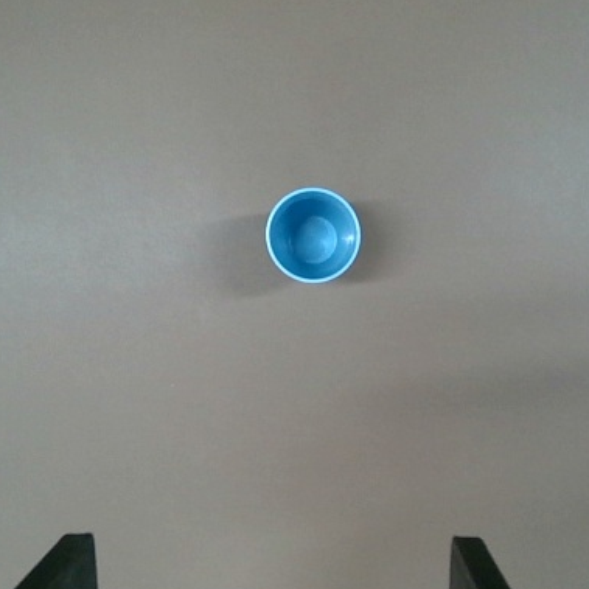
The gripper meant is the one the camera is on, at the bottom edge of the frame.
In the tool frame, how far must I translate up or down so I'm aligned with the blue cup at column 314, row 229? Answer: Up 13.6 centimeters
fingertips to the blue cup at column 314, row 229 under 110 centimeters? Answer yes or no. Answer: Yes
